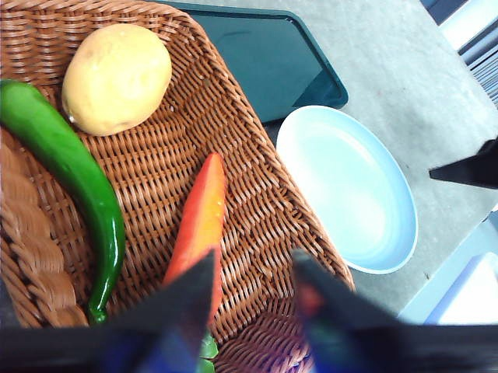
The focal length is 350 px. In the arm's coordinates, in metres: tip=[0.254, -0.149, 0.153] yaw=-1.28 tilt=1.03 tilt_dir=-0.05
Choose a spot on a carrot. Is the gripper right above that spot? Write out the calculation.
Carrot: at (198, 224)
Spot straight below the gripper: (154, 330)
Gap right in the picture: about 0.011 m
Gap up in the picture: about 0.065 m
Picture right, in the arm's axes = (cos(yaw), sin(yaw)) = (cos(-1.28), sin(-1.28)) = (0.287, -0.958)
Picture up, in the arm's axes = (-sin(yaw), cos(yaw)) = (0.958, 0.287)
Move = gap right * picture right + gap up * picture up = 0.011 * (0.287, -0.958) + 0.065 * (0.958, 0.287) = (0.065, 0.008) m
Goal = tip + move = (0.254, -0.149) + (0.065, 0.008) = (0.319, -0.141) m
Distance to move = sqrt(0.065^2 + 0.008^2) = 0.065 m
Lined up (within 0.02 m)? 0.065 >= 0.02, so no
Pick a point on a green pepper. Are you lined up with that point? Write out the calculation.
Green pepper: at (73, 176)
Spot straight below the gripper: (154, 330)
Gap right in the picture: about -0.073 m
Gap up in the picture: about 0.077 m
Picture right, in the arm's axes = (cos(yaw), sin(yaw)) = (cos(-1.28), sin(-1.28)) = (0.287, -0.958)
Picture up, in the arm's axes = (-sin(yaw), cos(yaw)) = (0.958, 0.287)
Move = gap right * picture right + gap up * picture up = -0.073 * (0.287, -0.958) + 0.077 * (0.958, 0.287) = (0.053, 0.092) m
Goal = tip + move = (0.254, -0.149) + (0.053, 0.092) = (0.307, -0.057) m
Distance to move = sqrt(0.053^2 + 0.092^2) = 0.106 m
Lined up (within 0.02 m)? 0.106 >= 0.02, so no
